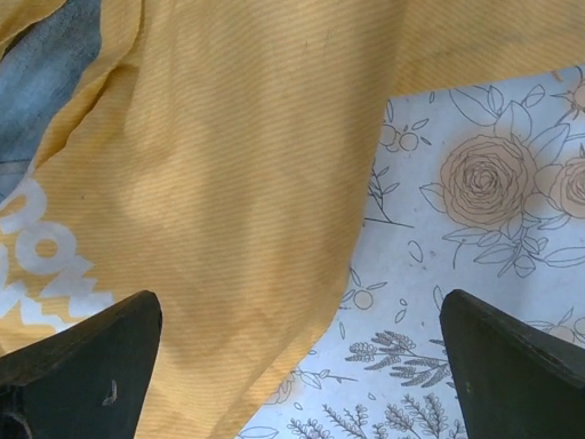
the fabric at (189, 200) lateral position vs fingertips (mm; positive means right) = -49
